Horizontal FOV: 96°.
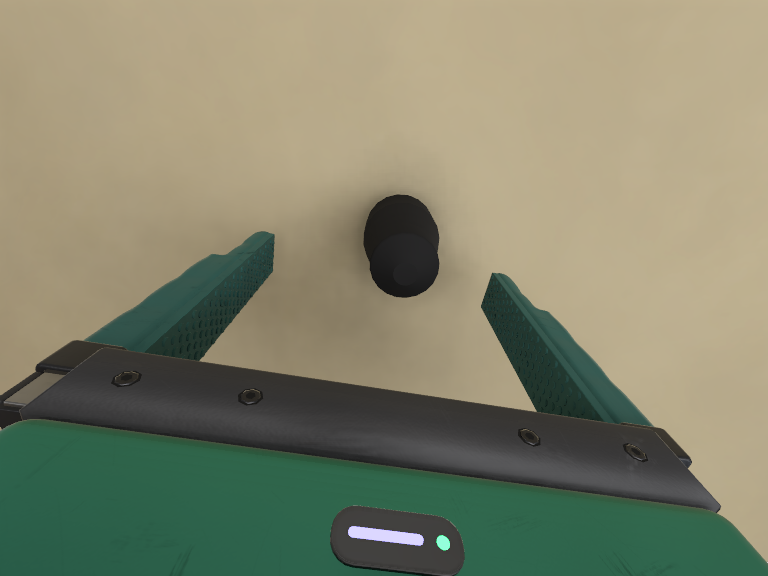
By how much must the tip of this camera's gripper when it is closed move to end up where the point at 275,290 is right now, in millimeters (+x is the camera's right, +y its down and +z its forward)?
(-82, 12, 58)

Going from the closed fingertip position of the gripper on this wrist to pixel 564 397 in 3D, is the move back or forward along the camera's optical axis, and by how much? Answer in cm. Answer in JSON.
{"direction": "back", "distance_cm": 8.9}

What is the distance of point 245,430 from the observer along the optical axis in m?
0.062

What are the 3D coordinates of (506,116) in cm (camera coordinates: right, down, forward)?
(7.6, -10.6, 21.5)

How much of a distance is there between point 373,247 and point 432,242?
0.031 meters

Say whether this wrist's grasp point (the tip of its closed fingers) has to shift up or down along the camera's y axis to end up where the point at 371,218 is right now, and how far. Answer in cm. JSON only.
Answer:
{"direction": "up", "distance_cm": 3.3}

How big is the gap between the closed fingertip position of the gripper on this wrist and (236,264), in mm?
85

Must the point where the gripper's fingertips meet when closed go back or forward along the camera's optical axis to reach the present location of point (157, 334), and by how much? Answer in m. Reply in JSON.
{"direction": "back", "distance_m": 0.109}

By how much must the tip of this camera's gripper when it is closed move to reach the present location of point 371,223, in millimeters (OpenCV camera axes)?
(-6, -29, -2)

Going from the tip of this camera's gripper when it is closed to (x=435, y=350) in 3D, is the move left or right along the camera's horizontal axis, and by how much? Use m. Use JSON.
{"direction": "right", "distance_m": 0.044}

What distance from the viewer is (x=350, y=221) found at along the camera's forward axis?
9.57 inches

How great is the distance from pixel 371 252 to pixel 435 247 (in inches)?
1.39

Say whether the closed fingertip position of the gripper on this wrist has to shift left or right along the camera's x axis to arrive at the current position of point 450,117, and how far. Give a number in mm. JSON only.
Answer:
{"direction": "right", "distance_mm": 42}

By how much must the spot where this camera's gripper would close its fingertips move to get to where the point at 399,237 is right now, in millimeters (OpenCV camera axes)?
(9, -15, -39)

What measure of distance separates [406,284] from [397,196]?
0.269 feet

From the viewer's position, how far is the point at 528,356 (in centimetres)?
14.7

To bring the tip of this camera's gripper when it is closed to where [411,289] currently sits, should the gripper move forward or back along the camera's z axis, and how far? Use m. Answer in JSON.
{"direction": "back", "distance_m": 0.033}

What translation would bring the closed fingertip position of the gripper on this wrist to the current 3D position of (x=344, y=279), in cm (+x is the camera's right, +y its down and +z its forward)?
(-2.9, 0.3, 5.3)

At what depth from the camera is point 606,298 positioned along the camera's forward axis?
0.266m

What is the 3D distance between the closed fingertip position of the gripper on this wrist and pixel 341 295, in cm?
6.9
